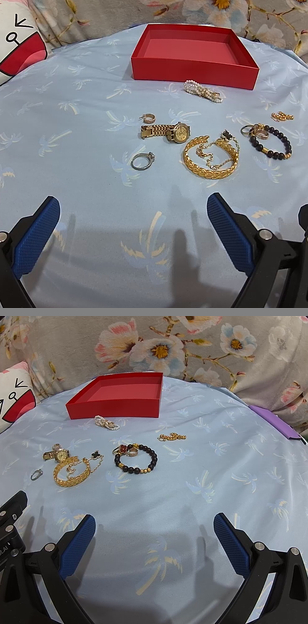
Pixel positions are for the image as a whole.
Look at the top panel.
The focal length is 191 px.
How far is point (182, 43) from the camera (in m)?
0.464
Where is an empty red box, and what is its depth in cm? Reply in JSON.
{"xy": [194, 62], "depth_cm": 29.9}
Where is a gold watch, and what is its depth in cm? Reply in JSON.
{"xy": [167, 131], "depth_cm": 21.4}
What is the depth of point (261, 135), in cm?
20.6
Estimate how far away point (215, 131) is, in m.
0.223
